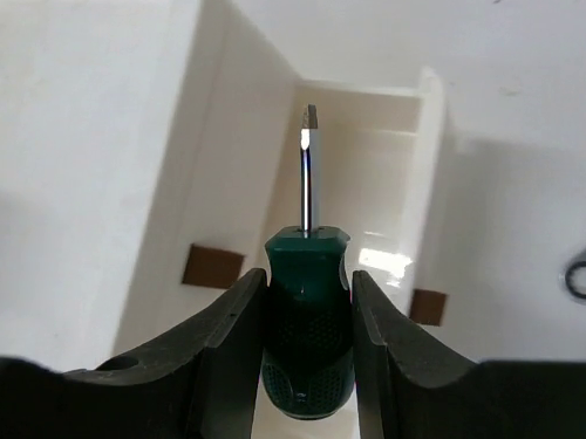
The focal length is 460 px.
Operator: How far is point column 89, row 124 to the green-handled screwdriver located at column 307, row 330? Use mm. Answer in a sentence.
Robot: The actual distance between point column 89, row 124 and the green-handled screwdriver located at column 307, row 330 is close to 160 millimeters.
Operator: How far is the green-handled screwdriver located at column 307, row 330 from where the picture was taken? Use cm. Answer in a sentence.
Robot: Relative to the camera, the green-handled screwdriver located at column 307, row 330 sits at a depth of 13.4 centimeters.
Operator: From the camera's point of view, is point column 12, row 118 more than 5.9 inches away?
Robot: yes
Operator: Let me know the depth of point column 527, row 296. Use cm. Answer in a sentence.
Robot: The distance between the lens and point column 527, row 296 is 34.6 centimeters.
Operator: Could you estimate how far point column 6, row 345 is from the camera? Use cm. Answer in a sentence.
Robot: Along the camera's viewing axis, point column 6, row 345 is 23.1 centimeters out.
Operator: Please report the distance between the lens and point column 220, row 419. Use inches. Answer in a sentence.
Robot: Point column 220, row 419 appears at a camera distance of 3.7 inches.
